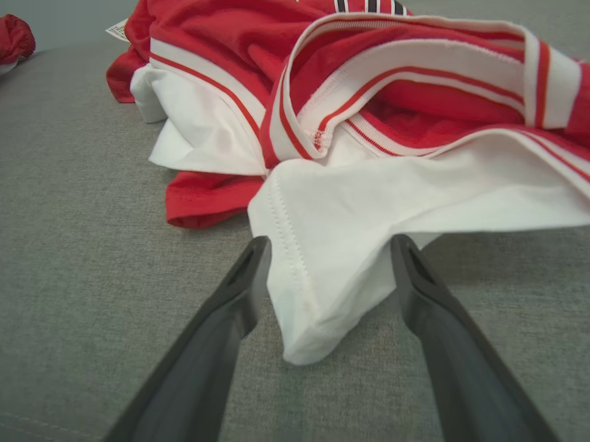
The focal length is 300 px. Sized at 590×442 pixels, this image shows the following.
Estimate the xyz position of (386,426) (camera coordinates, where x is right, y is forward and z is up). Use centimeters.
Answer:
(3.7, 11.9, -8.4)

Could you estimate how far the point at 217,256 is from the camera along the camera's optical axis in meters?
0.173

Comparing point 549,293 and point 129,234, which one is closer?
point 549,293

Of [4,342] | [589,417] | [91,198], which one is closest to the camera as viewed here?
[589,417]

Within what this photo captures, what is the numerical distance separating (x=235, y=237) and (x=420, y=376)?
0.117m

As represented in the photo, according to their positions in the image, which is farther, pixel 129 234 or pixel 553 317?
pixel 129 234

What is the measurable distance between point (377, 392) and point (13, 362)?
18.6cm

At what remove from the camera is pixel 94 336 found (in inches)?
6.36

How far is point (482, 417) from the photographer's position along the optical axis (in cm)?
5.3

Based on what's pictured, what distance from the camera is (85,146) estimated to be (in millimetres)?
257

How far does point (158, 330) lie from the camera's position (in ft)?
0.513

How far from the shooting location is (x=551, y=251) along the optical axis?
140mm

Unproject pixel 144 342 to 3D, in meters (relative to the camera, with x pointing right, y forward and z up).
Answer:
(-0.074, 0.155, -0.060)

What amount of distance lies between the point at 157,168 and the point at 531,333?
0.243 meters

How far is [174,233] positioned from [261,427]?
116 millimetres

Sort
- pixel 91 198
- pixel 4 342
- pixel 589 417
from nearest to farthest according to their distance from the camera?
pixel 589 417, pixel 4 342, pixel 91 198

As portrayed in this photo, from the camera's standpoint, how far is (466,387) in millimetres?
58

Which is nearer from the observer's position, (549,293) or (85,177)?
(549,293)

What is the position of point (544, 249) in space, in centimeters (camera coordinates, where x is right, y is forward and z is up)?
(12.6, 14.2, -1.5)

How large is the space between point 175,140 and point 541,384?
22.8 centimetres

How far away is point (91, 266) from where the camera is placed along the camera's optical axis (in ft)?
0.612

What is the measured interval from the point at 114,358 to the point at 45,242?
0.347 feet

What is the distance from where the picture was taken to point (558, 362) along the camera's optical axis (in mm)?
117
